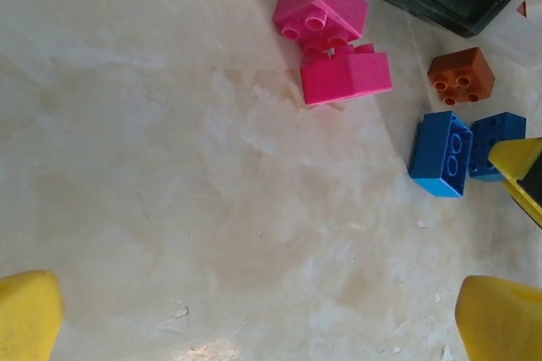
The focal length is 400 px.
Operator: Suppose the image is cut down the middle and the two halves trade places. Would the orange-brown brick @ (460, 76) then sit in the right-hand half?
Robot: No
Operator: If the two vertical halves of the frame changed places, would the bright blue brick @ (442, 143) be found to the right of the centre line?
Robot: No
